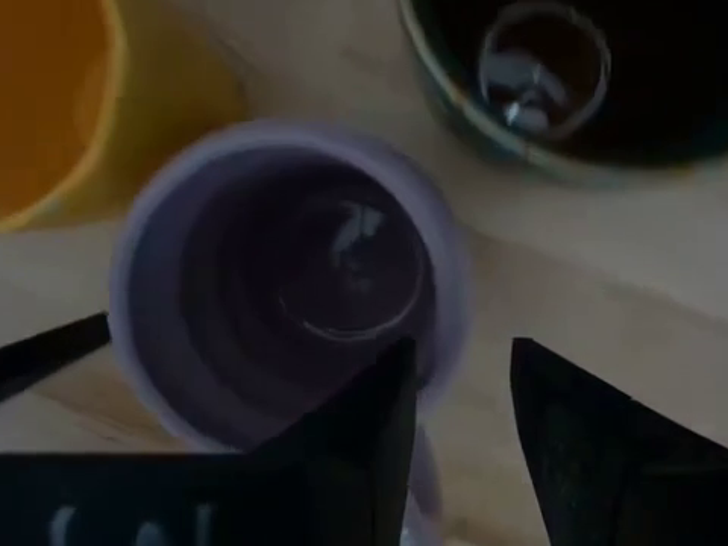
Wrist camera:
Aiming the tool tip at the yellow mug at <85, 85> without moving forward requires 0.149 m to the left and 0.061 m up.
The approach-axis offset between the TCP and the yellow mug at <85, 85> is 0.114 m.
